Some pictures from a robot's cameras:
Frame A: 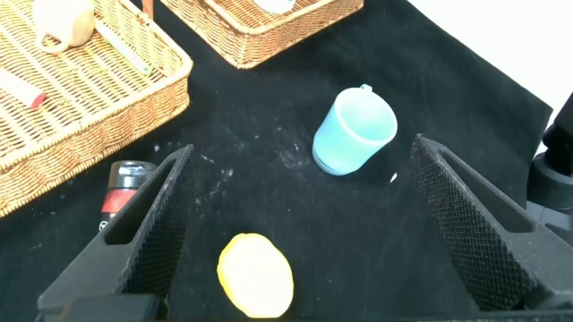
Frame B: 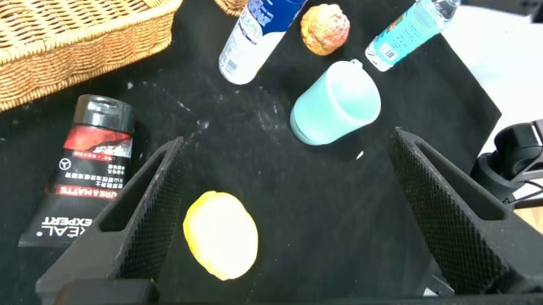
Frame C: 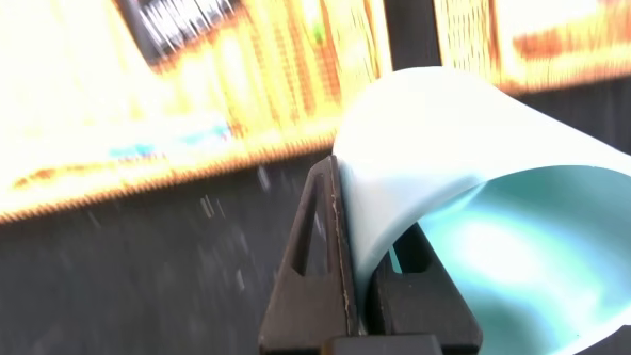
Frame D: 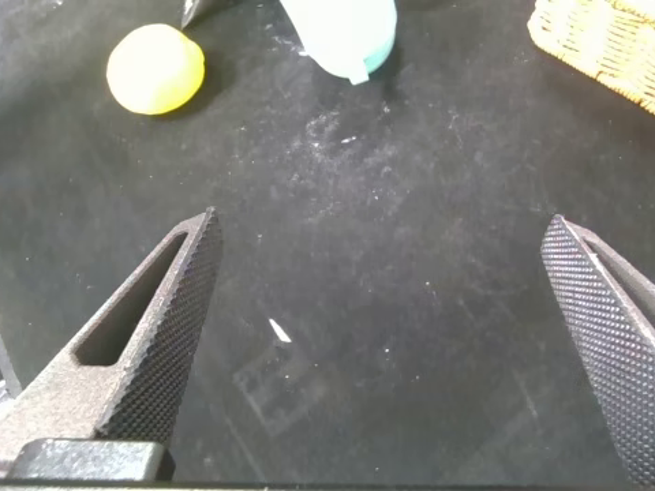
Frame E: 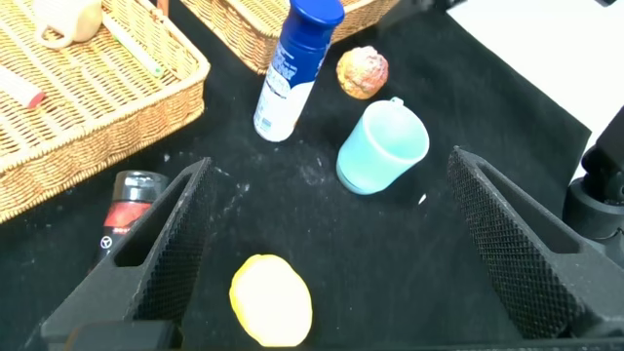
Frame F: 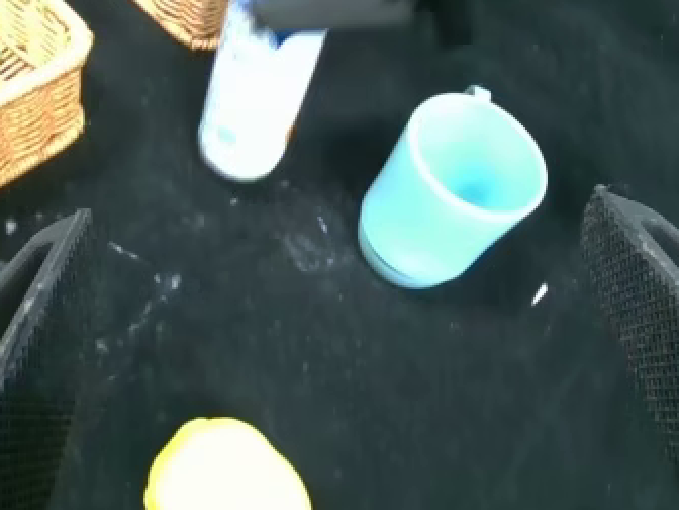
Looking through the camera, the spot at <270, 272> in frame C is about 26.7 centimetres away.
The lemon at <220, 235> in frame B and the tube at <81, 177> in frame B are 12.3 centimetres apart.
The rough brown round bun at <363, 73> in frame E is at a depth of 45.3 centimetres.
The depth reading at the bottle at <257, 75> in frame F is 31.6 centimetres.
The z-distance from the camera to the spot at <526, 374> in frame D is 24.4 centimetres.
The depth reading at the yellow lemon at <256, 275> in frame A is 25.0 centimetres.
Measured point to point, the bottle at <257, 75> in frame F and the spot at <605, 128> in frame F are 34.6 centimetres apart.
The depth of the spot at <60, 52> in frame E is 35.0 centimetres.
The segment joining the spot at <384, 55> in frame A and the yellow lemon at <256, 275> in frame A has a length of 49.7 centimetres.
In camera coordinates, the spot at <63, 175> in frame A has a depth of 28.7 centimetres.
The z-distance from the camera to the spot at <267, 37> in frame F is 29.3 centimetres.
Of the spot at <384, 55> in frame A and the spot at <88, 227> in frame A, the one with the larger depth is the spot at <384, 55> in frame A.
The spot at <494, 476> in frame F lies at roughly 35.5 centimetres from the camera.
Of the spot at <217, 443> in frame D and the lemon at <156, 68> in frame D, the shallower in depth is the spot at <217, 443> in frame D.
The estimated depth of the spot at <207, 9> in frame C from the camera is 23.7 centimetres.
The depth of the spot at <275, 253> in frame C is 26.8 centimetres.
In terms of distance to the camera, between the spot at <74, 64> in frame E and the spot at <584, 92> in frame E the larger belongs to the spot at <584, 92> in frame E.
